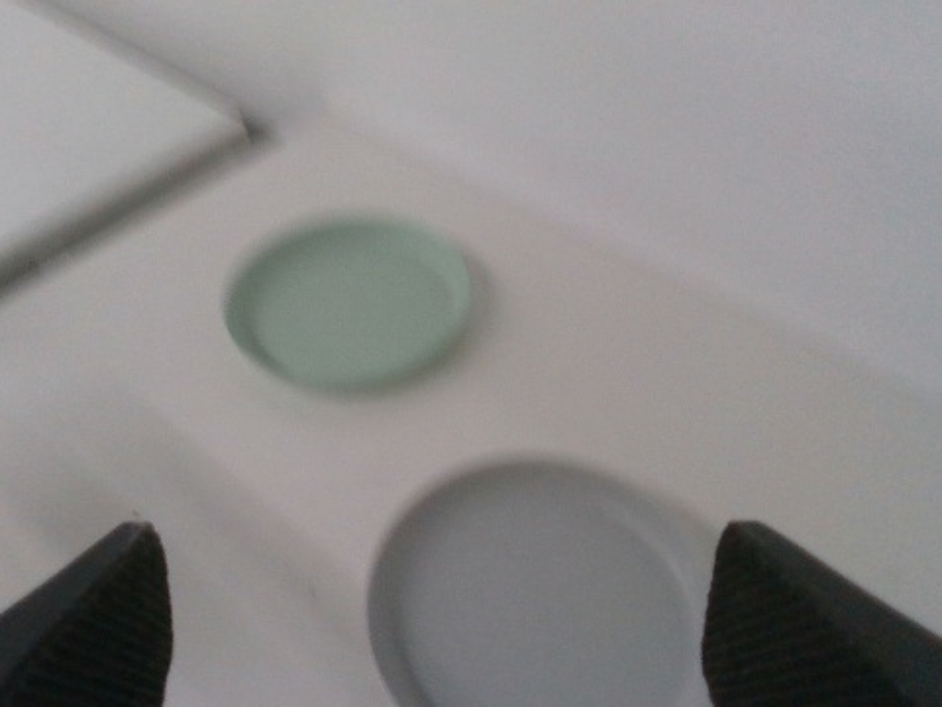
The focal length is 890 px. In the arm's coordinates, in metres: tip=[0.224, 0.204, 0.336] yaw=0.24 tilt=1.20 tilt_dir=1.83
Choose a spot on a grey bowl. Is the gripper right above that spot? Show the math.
Grey bowl: at (542, 590)
Going straight down, the gripper lands: below the image
Offset right in the image ≈ 0.053 m
Offset up in the image ≈ 0.213 m
Image right, in the arm's axes = (cos(yaw), sin(yaw)) = (cos(0.24), sin(0.24)) = (0.971, 0.238)
Image up, in the arm's axes = (-sin(yaw), cos(yaw)) = (-0.238, 0.971)
Move = offset right × image right + offset up × image up = 0.053 × (0.971, 0.238) + 0.213 × (-0.238, 0.971) = (0.001, 0.219) m
Goal = tip + move = (0.224, 0.204) + (0.001, 0.219) = (0.225, 0.423) m
Length of the move = √(0.001² + 0.219²) = 0.219 m
Lined up (within 0.02 m)? 0.219 ≥ 0.02, so no
